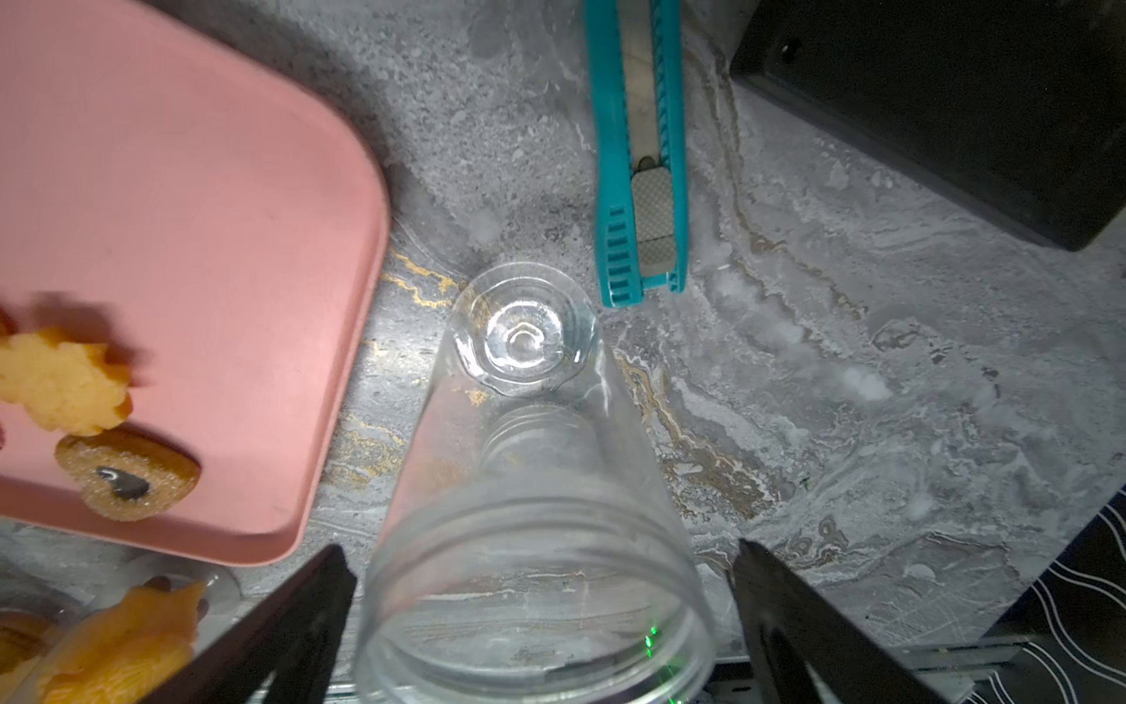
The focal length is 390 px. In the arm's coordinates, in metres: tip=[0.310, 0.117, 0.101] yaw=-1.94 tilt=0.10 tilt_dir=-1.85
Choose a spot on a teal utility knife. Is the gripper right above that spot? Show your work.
Teal utility knife: at (640, 153)
Spot straight below the gripper: (528, 369)
Gap right in the picture ≈ 0.039 m
Gap up in the picture ≈ 0.083 m
Picture right, in the arm's axes = (cos(yaw), sin(yaw)) = (cos(-1.94), sin(-1.94)) = (-0.361, -0.933)
Picture up, in the arm's axes = (-sin(yaw), cos(yaw)) = (0.933, -0.361)
Move = gap right * picture right + gap up * picture up = 0.039 * (-0.361, -0.933) + 0.083 * (0.933, -0.361) = (0.063, -0.066) m
Target = tip + move = (0.310, 0.117) + (0.063, -0.066) = (0.373, 0.051) m
Length of the move = sqrt(0.063^2 + (-0.066)^2) = 0.091 m
Lined up (within 0.02 m)? 0.091 >= 0.02, so no
